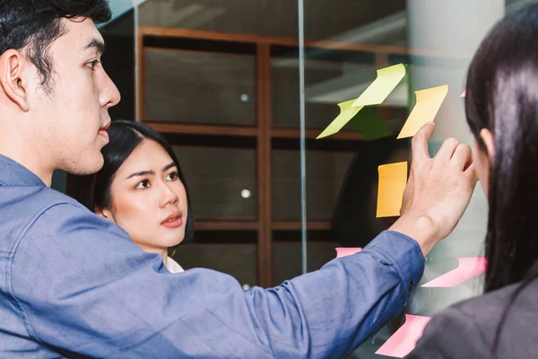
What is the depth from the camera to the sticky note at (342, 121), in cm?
116.8
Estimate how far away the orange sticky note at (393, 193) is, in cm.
98.7
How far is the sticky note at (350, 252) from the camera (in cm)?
122.0
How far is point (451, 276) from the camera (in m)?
0.93
